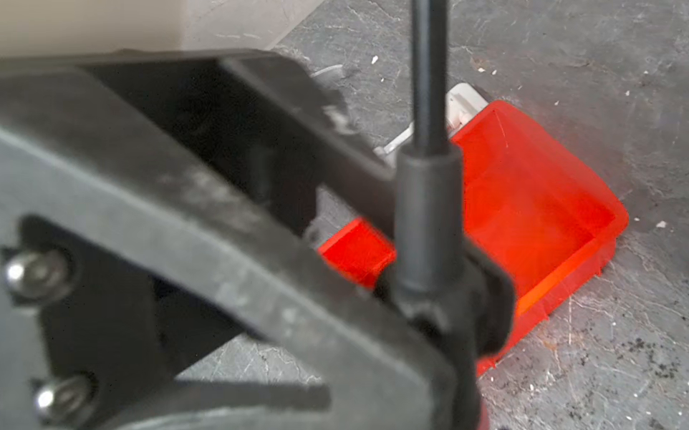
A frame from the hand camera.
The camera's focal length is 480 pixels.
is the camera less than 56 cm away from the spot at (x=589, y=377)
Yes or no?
Yes

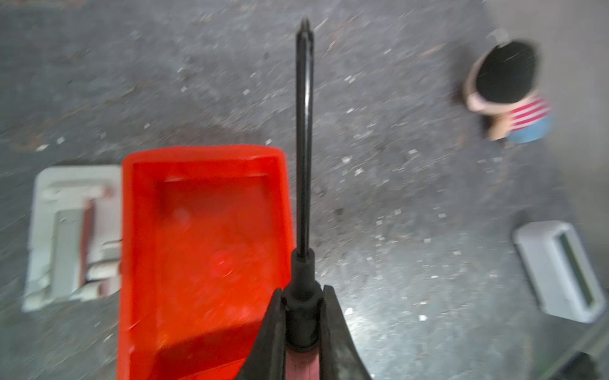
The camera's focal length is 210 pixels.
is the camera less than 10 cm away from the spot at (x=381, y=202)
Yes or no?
No

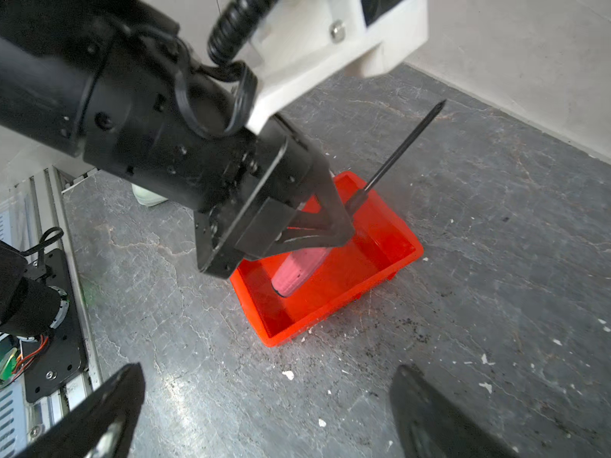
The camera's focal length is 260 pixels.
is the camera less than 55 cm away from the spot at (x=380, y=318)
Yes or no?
Yes

